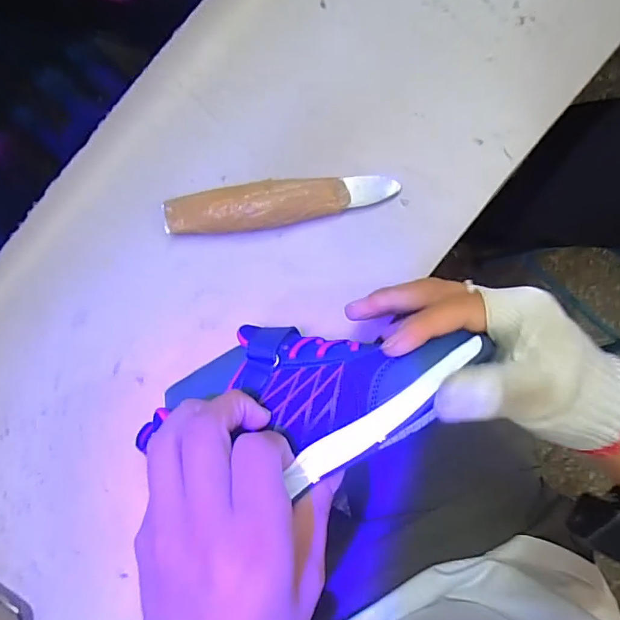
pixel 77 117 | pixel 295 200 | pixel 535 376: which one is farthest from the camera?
pixel 77 117

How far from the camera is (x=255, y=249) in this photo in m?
0.337

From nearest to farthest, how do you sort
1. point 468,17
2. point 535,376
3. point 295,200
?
point 535,376 < point 295,200 < point 468,17

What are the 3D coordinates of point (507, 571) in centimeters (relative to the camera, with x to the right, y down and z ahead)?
(16.3, 21.6, 35.1)

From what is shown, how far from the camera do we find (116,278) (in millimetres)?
334

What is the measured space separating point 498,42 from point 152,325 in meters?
0.332

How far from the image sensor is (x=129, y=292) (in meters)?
0.333

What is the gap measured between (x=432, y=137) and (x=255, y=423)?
0.809 ft

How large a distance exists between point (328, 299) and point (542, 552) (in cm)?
29.6

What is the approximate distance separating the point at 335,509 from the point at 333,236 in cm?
33.6

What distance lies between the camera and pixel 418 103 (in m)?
0.344

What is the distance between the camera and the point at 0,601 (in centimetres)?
30.8

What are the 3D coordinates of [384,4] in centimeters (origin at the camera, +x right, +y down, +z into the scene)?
(5.6, -22.8, 35.3)

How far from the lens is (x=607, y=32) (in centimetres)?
34.3

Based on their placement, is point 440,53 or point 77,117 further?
point 77,117

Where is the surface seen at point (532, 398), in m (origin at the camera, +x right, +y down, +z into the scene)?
(0.116, 0.047, 0.228)

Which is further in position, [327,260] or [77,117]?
[77,117]

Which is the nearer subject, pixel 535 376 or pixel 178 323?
pixel 535 376

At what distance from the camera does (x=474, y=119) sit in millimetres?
343

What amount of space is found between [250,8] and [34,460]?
37.2 centimetres

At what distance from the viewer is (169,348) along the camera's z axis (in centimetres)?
32.9

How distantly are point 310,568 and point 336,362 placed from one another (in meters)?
0.108

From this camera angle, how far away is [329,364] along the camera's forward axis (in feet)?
0.842
